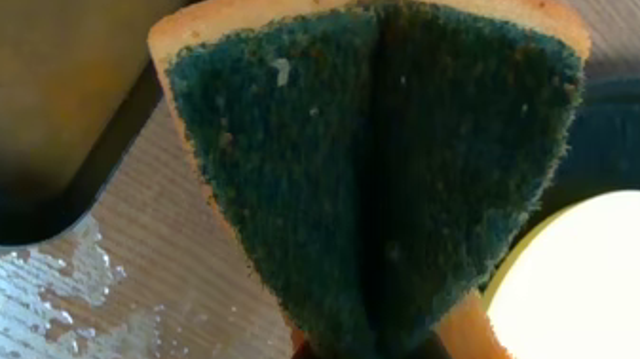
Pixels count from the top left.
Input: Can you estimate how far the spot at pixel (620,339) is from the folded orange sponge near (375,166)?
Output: 330 millimetres.
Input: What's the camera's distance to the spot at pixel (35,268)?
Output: 247 millimetres.
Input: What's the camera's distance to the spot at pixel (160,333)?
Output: 267 millimetres.
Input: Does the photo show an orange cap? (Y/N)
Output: N.
